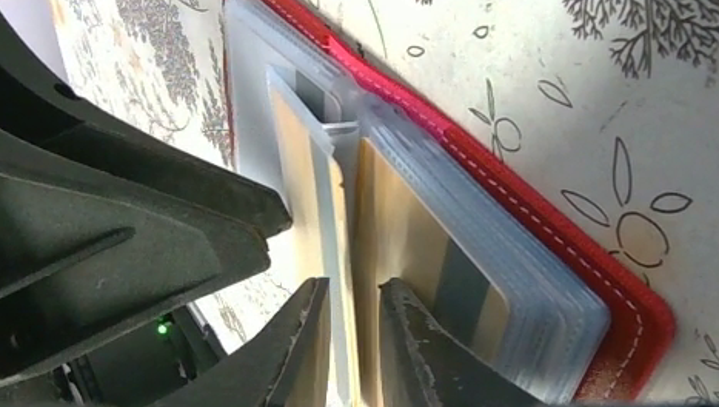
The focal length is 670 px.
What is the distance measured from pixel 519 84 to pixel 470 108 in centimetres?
1.5

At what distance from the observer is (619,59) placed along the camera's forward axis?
9.9 cm

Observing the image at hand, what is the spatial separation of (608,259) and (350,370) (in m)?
0.089

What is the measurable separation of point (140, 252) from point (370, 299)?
62mm

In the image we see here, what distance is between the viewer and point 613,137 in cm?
10.4

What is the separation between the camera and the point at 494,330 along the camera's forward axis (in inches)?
4.53

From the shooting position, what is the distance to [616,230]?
109mm

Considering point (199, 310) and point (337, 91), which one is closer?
point (337, 91)

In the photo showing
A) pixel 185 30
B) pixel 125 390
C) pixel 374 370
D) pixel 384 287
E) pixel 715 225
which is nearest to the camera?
pixel 715 225

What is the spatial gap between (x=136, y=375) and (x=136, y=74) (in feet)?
0.609

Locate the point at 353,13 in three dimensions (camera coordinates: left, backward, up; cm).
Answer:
(0.1, -15.6, 4.4)

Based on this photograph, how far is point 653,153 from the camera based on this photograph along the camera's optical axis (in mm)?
99

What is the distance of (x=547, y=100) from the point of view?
0.113 m

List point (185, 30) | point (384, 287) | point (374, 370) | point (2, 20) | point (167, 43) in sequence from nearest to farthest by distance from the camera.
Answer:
point (384, 287) → point (374, 370) → point (2, 20) → point (185, 30) → point (167, 43)

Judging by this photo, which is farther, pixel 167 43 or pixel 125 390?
pixel 125 390

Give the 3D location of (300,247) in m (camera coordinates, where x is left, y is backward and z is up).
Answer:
(0.017, -0.196, -0.013)

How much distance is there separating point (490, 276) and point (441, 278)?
0.63 inches

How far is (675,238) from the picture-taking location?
100mm

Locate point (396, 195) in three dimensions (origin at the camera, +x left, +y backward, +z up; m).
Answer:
(-0.008, -0.137, 0.002)

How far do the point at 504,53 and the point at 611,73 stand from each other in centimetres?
2.3

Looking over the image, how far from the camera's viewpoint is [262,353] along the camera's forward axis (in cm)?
9.8

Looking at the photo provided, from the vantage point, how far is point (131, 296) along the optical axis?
0.178 meters

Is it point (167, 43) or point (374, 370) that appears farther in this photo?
point (167, 43)
